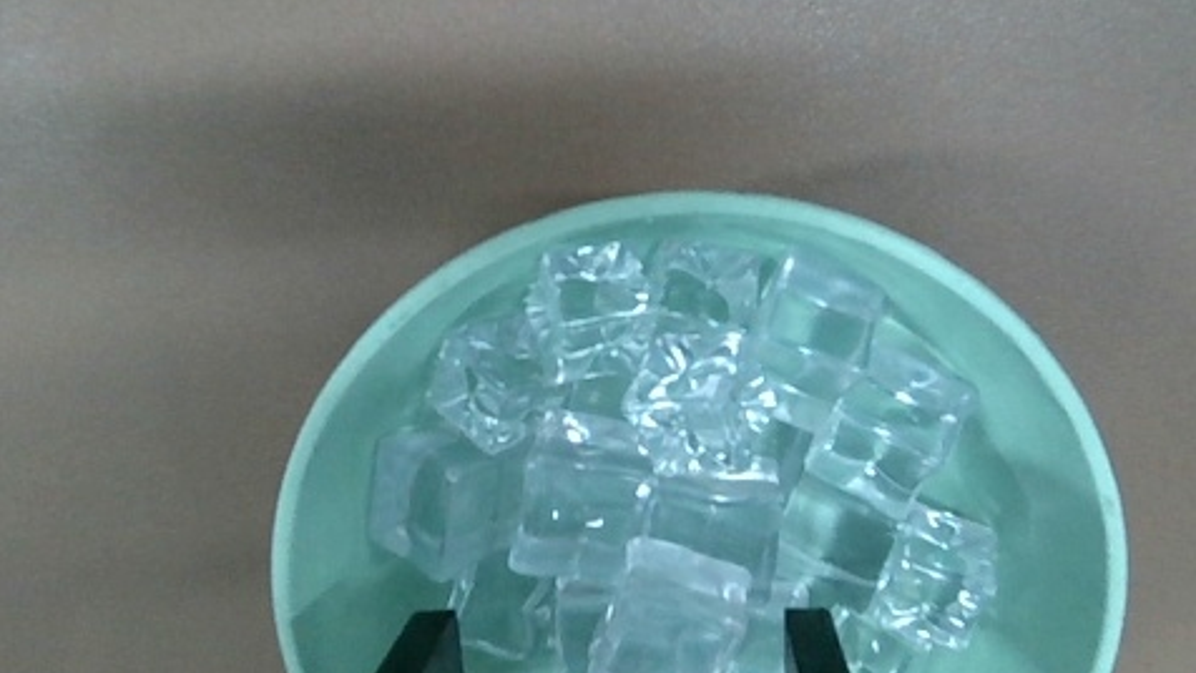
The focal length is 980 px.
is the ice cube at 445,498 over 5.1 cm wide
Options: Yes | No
No
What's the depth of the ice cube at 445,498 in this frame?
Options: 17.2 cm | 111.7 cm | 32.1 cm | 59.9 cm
17.2 cm
